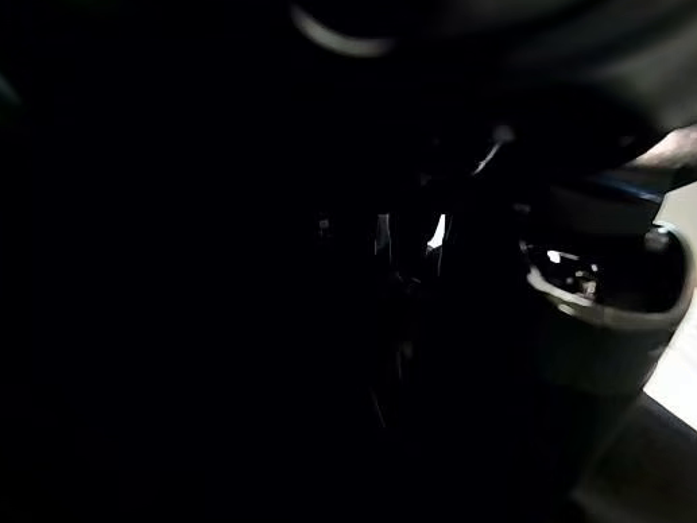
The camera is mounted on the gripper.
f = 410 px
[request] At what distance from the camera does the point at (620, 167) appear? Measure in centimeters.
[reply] 6.9
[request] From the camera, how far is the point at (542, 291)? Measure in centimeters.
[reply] 6.7
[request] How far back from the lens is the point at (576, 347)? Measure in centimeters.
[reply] 6.7
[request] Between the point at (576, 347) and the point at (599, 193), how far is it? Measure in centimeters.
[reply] 2.8
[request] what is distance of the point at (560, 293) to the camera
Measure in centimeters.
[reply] 6.6
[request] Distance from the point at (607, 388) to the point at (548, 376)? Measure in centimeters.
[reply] 1.2
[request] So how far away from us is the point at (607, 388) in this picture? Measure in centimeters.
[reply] 7.0
